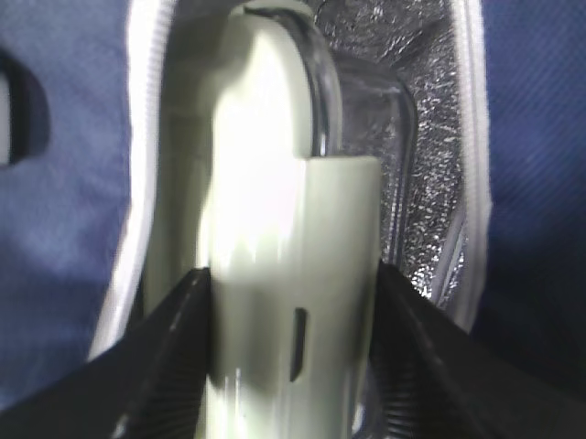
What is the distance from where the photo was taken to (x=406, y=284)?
104 mm

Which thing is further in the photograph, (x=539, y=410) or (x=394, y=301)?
(x=394, y=301)

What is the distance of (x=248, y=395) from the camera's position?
101 millimetres

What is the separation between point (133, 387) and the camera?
2.68 inches

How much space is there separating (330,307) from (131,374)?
1.61 inches

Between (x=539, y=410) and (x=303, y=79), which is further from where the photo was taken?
(x=303, y=79)

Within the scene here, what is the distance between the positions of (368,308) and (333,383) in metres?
0.018

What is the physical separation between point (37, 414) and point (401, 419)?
69 mm

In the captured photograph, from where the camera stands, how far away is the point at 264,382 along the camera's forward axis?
10.0 cm

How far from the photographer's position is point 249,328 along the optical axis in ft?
0.324

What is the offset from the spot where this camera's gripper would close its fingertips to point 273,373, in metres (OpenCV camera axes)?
(-0.004, 0.012, -0.023)

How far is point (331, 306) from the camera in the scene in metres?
0.095

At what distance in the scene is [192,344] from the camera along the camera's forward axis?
9.8 cm

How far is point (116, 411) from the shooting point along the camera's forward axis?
6.1 cm

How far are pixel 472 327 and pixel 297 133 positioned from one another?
0.081 meters

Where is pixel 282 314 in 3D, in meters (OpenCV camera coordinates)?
(-0.003, 0.024, 0.096)

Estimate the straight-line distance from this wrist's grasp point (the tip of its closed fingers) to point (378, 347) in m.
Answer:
0.026

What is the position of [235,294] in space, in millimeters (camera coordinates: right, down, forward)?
(-13, 20, 100)

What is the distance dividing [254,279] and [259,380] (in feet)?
0.074

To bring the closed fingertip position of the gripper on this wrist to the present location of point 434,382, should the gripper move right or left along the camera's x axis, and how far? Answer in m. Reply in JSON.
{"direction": "right", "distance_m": 0.024}

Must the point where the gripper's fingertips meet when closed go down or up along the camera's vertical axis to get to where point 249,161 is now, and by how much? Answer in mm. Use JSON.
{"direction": "up", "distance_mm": 34}

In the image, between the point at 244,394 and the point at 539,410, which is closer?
the point at 539,410

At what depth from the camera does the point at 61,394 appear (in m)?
0.066

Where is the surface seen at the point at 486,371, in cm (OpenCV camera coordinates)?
(3.1, 2.7, 7.2)
